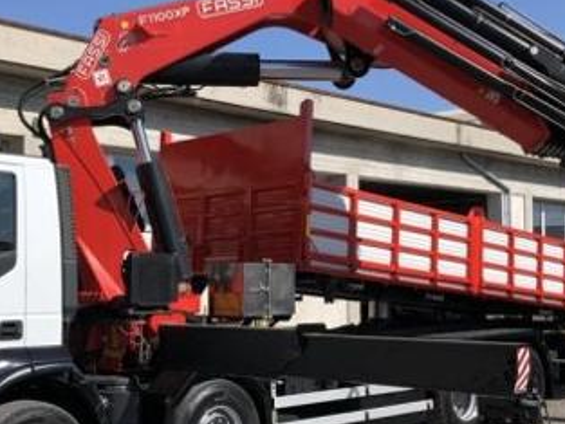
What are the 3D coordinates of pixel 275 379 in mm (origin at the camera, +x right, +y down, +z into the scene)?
(-56, 1298, 7570)

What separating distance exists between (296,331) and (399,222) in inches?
115

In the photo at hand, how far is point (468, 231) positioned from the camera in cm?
1028

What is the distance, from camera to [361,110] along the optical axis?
17.1 meters

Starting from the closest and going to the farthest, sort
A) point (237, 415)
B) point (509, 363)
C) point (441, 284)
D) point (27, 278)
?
point (509, 363), point (27, 278), point (237, 415), point (441, 284)

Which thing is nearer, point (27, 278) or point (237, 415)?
point (27, 278)

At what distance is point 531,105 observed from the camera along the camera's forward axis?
8338 millimetres

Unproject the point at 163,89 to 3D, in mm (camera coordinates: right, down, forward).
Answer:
(-1054, -1084, 8710)

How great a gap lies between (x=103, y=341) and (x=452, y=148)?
509 inches

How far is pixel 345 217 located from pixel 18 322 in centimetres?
341

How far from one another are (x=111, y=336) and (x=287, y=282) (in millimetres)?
1495

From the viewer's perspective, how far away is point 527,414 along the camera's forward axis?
5454mm

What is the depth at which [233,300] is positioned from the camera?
25.9 ft

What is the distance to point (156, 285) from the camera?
24.2ft

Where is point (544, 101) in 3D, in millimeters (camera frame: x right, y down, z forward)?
(2211, -929, 8380)

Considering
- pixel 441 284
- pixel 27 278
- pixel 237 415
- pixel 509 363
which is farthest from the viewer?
pixel 441 284

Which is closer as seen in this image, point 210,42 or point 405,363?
point 405,363

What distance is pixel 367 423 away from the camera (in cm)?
933

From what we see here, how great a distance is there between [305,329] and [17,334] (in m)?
2.31

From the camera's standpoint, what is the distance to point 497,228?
10651 mm

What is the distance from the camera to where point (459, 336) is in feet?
33.3

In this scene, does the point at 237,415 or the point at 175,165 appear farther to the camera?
the point at 175,165

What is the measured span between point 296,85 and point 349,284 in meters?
7.32
